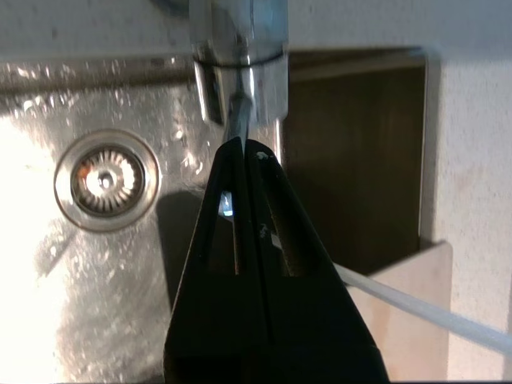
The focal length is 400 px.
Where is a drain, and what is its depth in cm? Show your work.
Pixel: (107, 170)
Endpoints: (69, 218), (143, 144)
Apparent size = √((143 − 69)² + (218 − 144)²) = 105 px
Actual size ≈ 11.8 cm
Depth = focal length × actual size / apparent size = 400 × 11.8 / 105 = 45.0 cm
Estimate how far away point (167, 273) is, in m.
0.515
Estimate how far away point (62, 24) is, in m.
0.210
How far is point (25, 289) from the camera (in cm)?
44.7
